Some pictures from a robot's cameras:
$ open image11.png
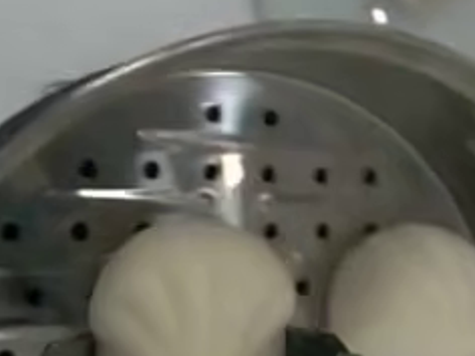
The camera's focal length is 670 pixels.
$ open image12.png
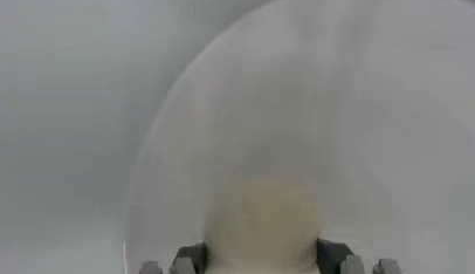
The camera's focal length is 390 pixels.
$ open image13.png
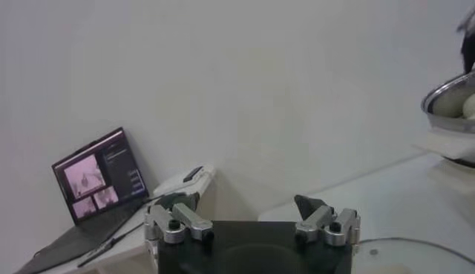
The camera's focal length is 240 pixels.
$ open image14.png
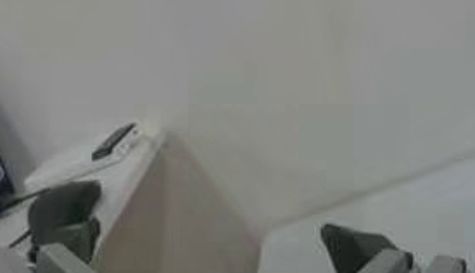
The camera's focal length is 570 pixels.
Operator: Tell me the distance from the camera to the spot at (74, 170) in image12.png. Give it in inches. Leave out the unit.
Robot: 9.2
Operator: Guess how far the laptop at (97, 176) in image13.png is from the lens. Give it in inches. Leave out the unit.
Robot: 33.5
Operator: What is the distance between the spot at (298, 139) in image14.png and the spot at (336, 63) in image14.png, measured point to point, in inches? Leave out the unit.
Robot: 4.5
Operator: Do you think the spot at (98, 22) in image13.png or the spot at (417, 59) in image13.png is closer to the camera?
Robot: spot at (417, 59) in image13.png
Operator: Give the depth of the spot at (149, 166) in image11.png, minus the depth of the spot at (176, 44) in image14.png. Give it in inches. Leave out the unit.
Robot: -19.7
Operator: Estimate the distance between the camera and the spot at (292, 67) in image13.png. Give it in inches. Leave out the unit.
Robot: 26.3
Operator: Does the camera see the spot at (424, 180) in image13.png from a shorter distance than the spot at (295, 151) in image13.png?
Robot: yep
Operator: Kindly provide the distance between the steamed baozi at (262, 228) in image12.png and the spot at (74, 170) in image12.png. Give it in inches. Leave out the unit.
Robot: 4.7
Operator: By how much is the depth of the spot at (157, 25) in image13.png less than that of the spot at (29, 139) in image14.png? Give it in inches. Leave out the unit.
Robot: 4.9
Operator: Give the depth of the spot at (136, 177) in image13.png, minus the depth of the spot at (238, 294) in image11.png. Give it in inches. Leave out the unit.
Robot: 23.4
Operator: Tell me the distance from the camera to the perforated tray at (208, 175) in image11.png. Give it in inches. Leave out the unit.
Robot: 10.2
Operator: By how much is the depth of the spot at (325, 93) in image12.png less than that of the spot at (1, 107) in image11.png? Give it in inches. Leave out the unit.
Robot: 4.6
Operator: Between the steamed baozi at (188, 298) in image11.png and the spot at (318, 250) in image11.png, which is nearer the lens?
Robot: steamed baozi at (188, 298) in image11.png
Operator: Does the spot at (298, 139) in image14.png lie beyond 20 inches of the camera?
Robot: yep
